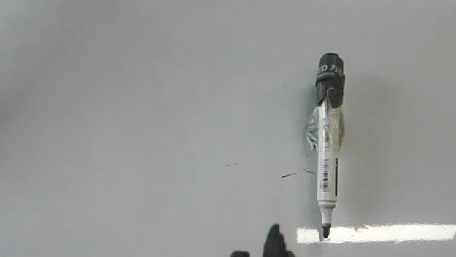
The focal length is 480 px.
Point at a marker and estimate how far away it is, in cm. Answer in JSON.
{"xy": [330, 77], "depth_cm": 35.8}
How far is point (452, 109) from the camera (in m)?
0.388
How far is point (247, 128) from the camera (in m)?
0.385
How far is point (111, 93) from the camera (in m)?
0.391
